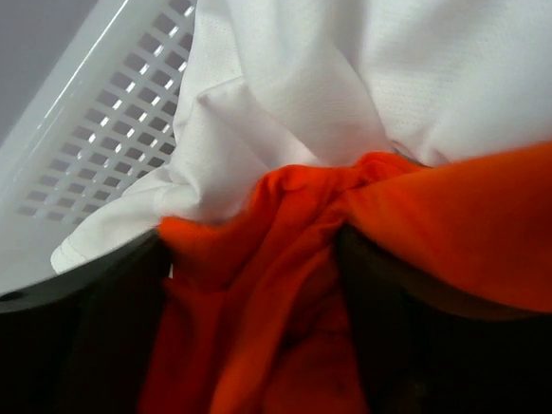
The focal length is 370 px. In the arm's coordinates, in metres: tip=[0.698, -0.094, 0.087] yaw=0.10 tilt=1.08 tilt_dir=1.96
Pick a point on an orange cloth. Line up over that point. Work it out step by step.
Orange cloth: pixel (253, 337)
Where the gripper would land: (255, 233)
Offset right in the image ≈ 0.014 m
Offset up in the image ≈ -0.034 m
Image right, in the arm's axes = (cos(yaw), sin(yaw)) = (cos(0.10), sin(0.10)) = (0.995, 0.100)
Image up, in the arm's axes = (-sin(yaw), cos(yaw)) = (-0.100, 0.995)
Move = offset right × image right + offset up × image up = 0.014 × (0.995, 0.100) + (-0.034) × (-0.100, 0.995) = (0.017, -0.032) m
Target = tip + move = (0.698, -0.094) + (0.017, -0.032) = (0.715, -0.126) m
Length of the move = √(0.017² + (-0.032)²) = 0.036 m
Lined up before the move (within 0.02 m)? 0.036 ≥ 0.02, so no
